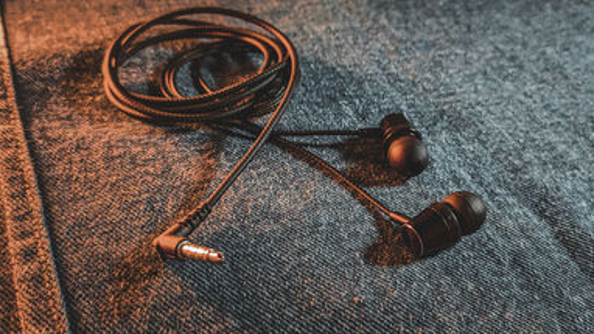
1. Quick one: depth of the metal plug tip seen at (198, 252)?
16.2 cm or so.
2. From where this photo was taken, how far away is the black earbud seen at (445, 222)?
Approximately 17.2 cm.
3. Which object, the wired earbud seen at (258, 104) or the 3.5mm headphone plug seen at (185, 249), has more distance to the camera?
The wired earbud sits farther back.
